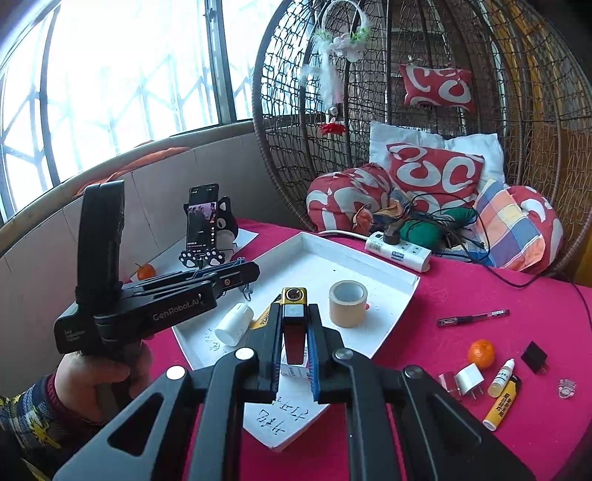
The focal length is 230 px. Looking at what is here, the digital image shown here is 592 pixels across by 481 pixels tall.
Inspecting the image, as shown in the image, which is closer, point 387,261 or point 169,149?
point 387,261

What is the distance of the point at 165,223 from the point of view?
0.532 meters

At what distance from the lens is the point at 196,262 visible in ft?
1.448

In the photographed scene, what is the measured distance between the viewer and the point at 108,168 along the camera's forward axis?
0.392m

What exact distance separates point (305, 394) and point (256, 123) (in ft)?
1.930

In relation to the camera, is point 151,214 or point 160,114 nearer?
point 151,214

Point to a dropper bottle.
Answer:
(501,377)

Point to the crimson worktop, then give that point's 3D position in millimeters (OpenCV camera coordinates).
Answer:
(480, 289), at (326, 68, 295)

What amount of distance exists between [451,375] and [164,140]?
752 mm

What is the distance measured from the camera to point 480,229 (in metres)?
0.456

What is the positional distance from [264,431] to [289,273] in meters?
0.278

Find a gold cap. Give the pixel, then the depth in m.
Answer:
(294, 322), 0.103 m

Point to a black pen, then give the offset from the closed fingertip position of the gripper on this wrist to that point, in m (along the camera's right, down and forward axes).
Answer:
[471, 318], offset (0.259, 0.064, 0.119)

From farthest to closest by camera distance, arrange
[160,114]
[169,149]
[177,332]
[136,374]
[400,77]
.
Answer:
1. [400,77]
2. [160,114]
3. [169,149]
4. [177,332]
5. [136,374]

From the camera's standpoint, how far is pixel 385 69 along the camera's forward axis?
659 millimetres

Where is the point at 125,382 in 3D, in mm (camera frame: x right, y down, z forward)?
(-129, 101, 116)

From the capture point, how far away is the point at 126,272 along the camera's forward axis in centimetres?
45.8

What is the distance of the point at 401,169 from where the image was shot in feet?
2.289

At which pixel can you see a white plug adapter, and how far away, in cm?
(469,381), 16.4 cm

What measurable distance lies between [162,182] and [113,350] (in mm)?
517

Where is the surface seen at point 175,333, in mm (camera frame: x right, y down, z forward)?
(-166, 117, 276)

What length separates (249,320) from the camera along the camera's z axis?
0.308 meters

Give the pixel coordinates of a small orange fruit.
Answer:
(480,352)
